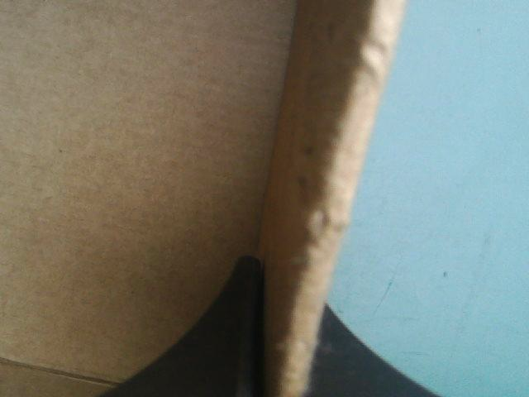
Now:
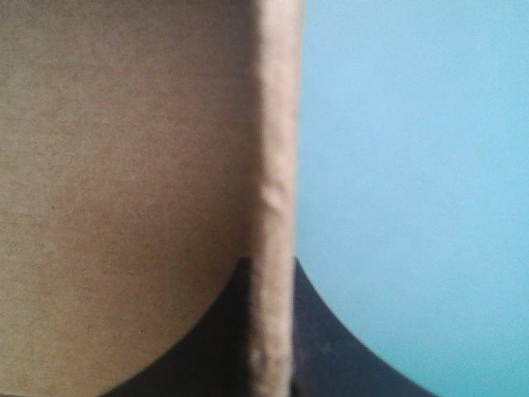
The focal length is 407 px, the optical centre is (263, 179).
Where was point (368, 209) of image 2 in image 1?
out of view
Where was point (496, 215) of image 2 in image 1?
out of view
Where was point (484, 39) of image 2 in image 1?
out of view
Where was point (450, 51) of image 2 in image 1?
out of view
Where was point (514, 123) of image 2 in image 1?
out of view
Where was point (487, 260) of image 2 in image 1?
out of view
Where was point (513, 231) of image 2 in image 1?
out of view
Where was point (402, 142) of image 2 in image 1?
out of view
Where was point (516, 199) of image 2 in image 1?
out of view
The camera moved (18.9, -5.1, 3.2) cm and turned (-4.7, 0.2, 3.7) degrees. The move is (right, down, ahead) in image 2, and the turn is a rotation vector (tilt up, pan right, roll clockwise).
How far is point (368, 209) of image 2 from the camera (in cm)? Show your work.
Match in image 1: out of view, so can't triangulate
Estimated depth ≈ 25.5 cm
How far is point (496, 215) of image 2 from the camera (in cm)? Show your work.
Match in image 1: out of view, so can't triangulate
Estimated depth ≈ 26.3 cm
